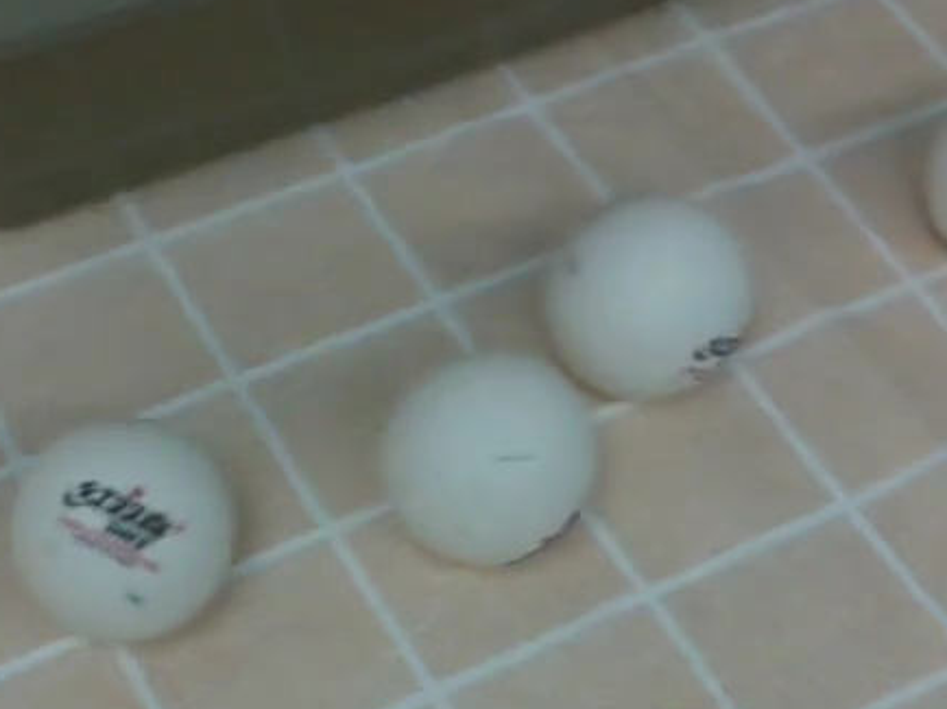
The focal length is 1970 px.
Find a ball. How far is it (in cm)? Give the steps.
Position in the image: (492, 450)
Edges: (411, 536), (566, 381)
Apparent size = sqrt((566 - 411)^2 + (536 - 381)^2) = 219 px
True size: about 3.8 cm
Depth = focal length * true size / apparent size = 1970 * 3.8 / 219 = 34.2 cm
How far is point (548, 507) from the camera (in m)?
0.342
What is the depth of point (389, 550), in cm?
37.0
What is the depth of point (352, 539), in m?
0.370
